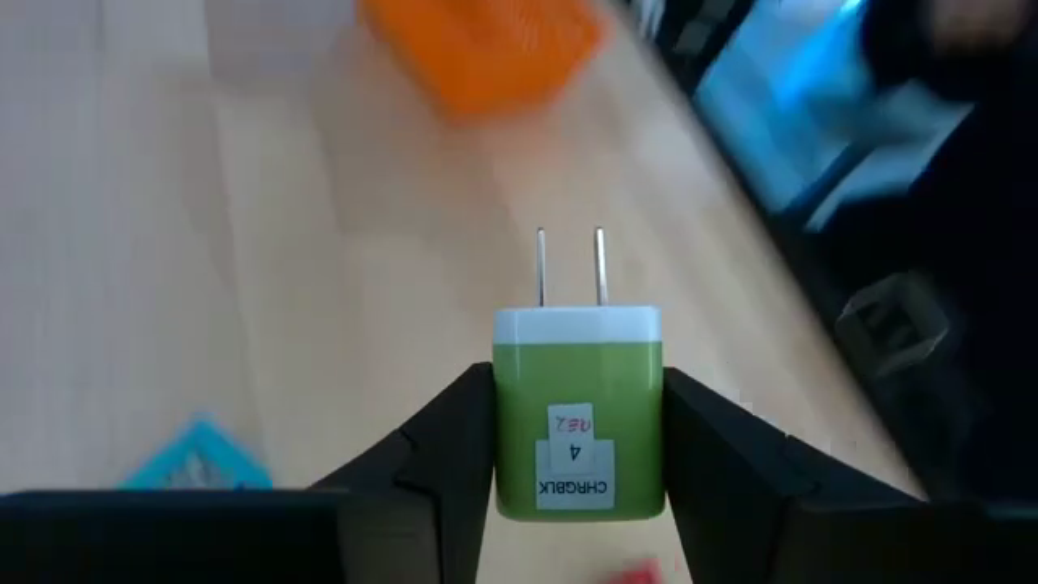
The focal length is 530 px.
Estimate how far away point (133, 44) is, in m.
0.267
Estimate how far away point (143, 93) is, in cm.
25.5
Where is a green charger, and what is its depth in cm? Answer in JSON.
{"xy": [578, 354], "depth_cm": 9.4}
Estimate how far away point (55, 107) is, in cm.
23.6
